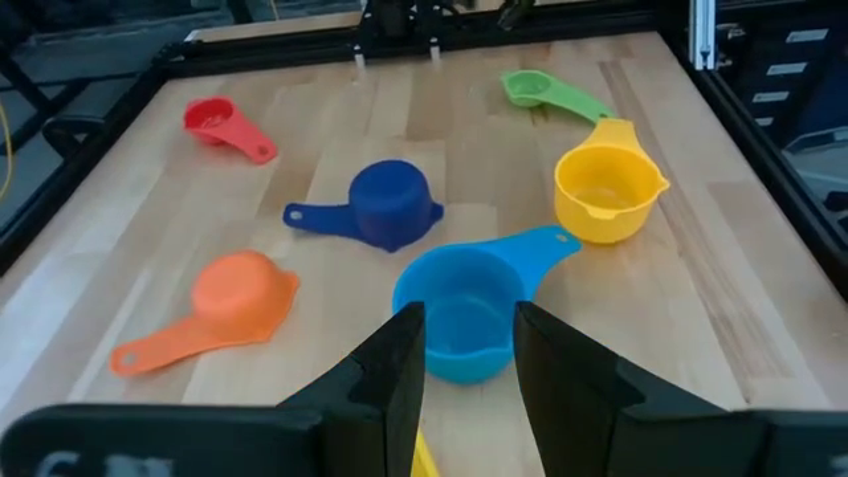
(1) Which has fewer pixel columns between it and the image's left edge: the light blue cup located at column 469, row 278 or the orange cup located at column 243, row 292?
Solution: the orange cup
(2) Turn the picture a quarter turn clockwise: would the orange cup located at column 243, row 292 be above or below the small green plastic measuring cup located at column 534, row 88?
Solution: above
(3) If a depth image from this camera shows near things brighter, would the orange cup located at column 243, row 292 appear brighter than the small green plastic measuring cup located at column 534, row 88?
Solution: yes
